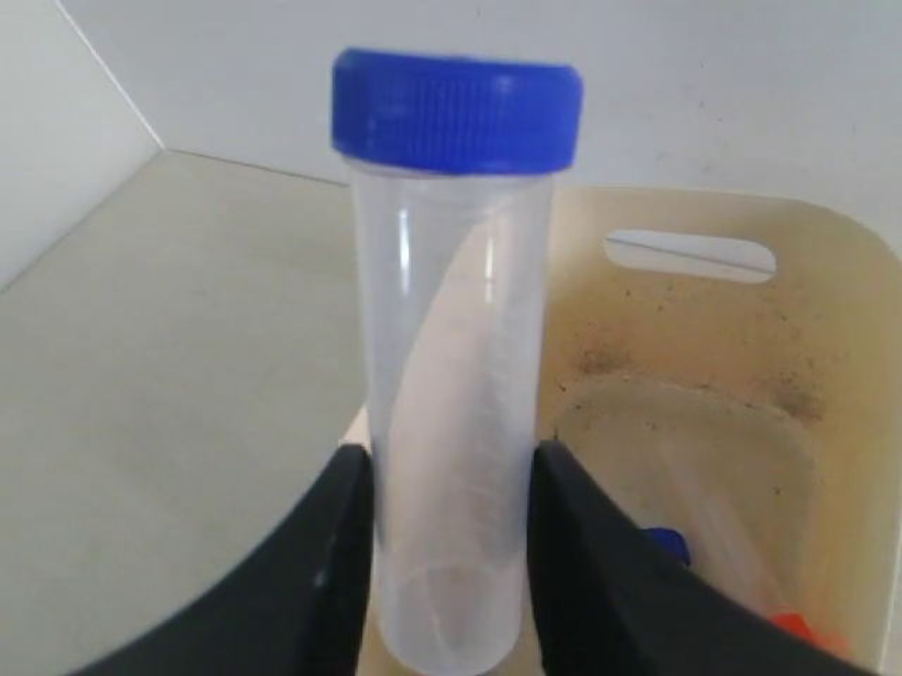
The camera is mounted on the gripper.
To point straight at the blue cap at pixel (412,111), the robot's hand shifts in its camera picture up.
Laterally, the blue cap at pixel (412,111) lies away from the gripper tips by 0.004 m left.
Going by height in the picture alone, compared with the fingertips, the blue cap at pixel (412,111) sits higher.
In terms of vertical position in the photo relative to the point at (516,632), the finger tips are further up.
